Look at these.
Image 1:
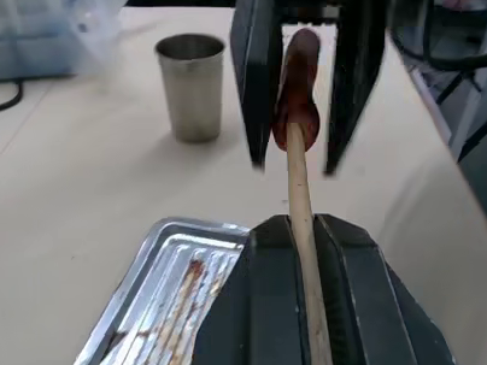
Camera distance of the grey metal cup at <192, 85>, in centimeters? 41.2 centimeters
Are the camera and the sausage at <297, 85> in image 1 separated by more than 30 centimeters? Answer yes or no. no
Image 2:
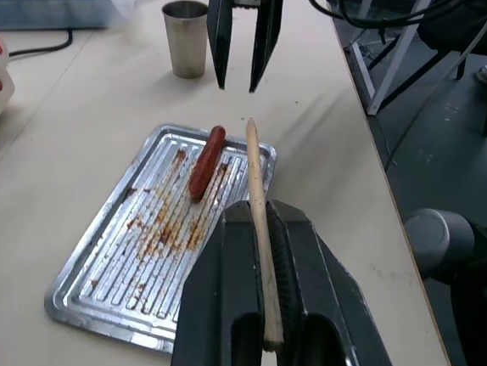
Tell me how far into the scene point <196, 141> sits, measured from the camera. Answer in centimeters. 37.3 centimeters
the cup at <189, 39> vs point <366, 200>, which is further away the cup at <189, 39>
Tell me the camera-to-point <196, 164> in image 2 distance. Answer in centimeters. 33.2 centimeters
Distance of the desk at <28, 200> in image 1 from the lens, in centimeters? 38.6 centimeters
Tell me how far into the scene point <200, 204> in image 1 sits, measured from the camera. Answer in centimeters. 37.5 centimeters
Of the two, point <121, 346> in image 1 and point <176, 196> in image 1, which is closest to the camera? point <121, 346> in image 1
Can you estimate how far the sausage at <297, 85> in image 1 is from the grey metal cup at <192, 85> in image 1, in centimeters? 28.1 centimeters
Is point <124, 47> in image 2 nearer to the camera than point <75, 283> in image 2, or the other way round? point <75, 283> in image 2
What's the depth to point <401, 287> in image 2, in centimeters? 27.3 centimeters
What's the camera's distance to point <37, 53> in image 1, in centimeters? 53.1 centimeters
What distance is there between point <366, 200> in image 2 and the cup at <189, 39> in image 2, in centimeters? 29.1 centimeters
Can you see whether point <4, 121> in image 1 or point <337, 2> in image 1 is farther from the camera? point <4, 121> in image 1
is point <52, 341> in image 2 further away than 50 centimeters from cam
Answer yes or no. no
